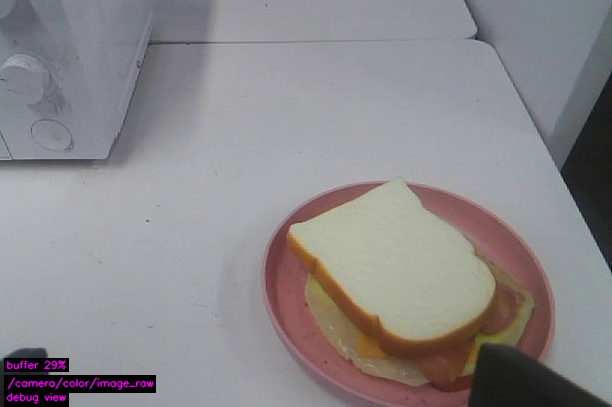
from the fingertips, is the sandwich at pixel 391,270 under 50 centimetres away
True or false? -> true
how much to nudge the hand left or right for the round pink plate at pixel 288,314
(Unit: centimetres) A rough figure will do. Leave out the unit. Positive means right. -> +3
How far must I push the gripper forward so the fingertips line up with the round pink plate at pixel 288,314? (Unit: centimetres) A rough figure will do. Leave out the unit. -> 27
